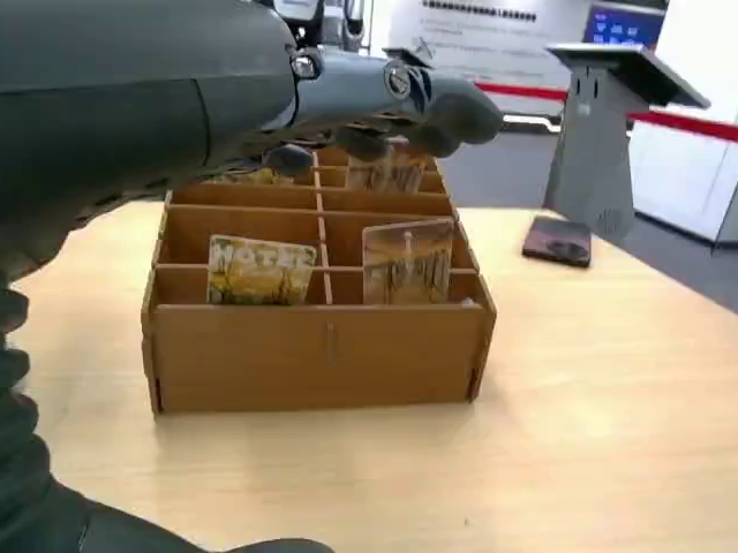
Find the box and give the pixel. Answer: (319, 351)
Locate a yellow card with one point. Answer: (262, 270)
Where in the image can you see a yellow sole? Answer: This image doesn't seem to have a yellow sole in it.
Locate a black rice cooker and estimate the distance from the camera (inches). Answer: I'd need a view that shows the black rice cooker, and this one doesn't.
